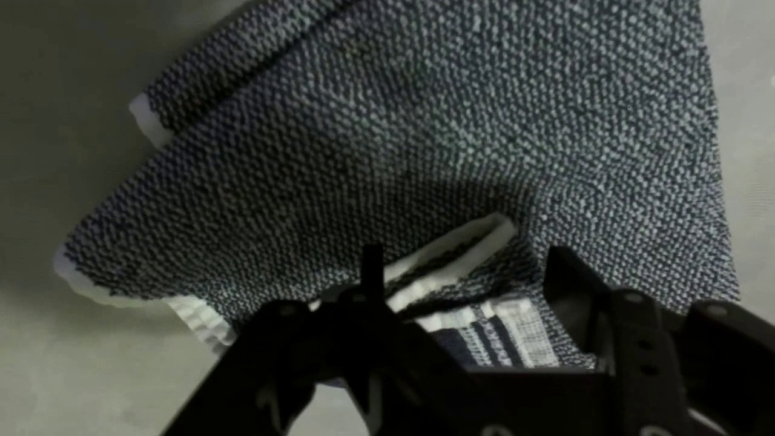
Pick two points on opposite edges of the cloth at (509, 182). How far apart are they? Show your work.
True size ~ 22.4 cm
Edge pixels: (123, 182), (720, 182)
Size in the image = 720 - 123 = 597 px
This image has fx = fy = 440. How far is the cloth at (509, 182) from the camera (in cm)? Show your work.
Distance = focal length * true size / size in the image = 440 * 22.4 / 597 = 16.5 cm
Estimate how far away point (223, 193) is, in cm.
15.2
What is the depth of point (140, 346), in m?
0.228
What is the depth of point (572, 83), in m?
0.153
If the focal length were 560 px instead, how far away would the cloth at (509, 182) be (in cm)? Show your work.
Distance = focal length * true size / size in the image = 560 * 22.4 / 597 = 21.0 cm
